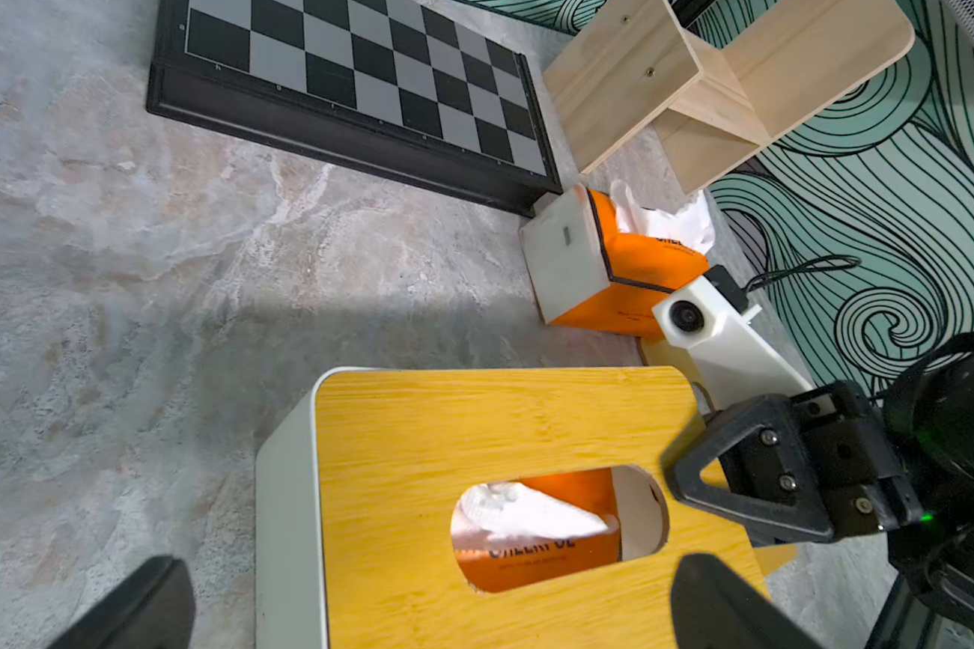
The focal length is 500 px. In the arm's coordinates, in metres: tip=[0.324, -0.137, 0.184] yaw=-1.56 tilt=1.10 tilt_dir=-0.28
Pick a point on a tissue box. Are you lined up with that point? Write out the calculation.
Tissue box: at (602, 275)
Spot straight below the gripper: (237, 607)
Offset right in the image ~ 0.205 m
Offset up in the image ~ 0.196 m
Image right, in the arm's axes = (cos(yaw), sin(yaw)) = (cos(-1.56), sin(-1.56)) = (0.011, -1.000)
Image up, in the arm's axes = (-sin(yaw), cos(yaw)) = (1.000, 0.011)
Move = offset right * image right + offset up * image up = 0.205 * (0.011, -1.000) + 0.196 * (1.000, 0.011) = (0.198, -0.203) m
Target = tip + move = (0.324, -0.137) + (0.198, -0.203) = (0.522, -0.340) m
Length of the move = sqrt(0.198**2 + (-0.203)**2) = 0.284 m
Lined up (within 0.02 m)? 0.284 >= 0.02, so no
